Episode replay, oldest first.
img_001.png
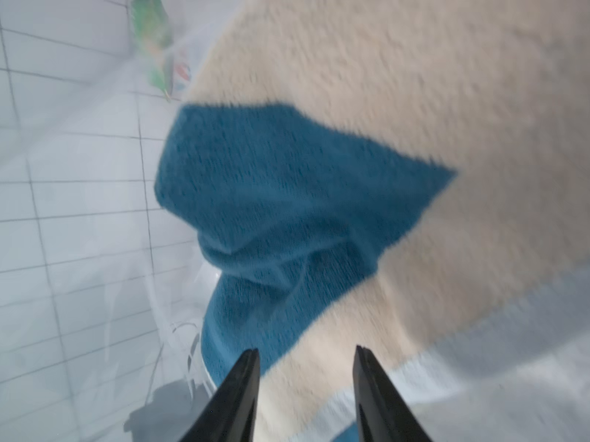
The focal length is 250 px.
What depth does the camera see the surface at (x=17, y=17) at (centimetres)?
41 centimeters.
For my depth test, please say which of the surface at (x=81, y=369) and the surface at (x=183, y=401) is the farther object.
The surface at (x=81, y=369).
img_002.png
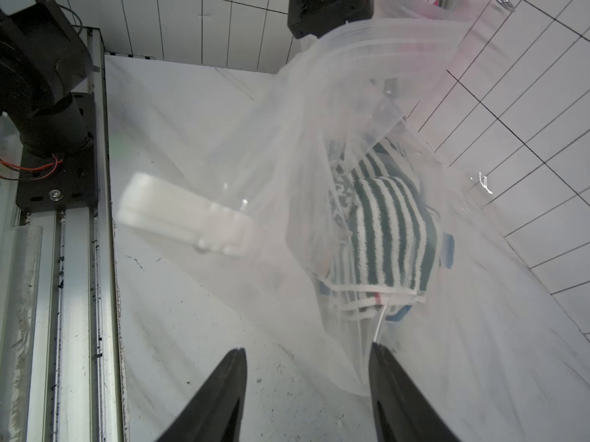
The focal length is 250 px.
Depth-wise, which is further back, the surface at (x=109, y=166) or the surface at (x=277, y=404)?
The surface at (x=109, y=166).
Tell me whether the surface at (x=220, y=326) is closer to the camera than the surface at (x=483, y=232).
Yes.
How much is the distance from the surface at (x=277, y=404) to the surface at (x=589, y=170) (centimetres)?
64 centimeters.
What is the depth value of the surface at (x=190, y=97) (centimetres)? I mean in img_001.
10 centimeters.
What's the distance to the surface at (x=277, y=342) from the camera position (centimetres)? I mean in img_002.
29 centimeters.
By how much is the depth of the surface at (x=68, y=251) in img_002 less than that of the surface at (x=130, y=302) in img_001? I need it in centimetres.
30 centimeters.
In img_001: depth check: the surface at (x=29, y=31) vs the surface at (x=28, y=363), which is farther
The surface at (x=28, y=363).
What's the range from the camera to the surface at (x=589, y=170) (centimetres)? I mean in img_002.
43 centimeters.
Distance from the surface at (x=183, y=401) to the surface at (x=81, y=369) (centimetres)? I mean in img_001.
35 centimeters.
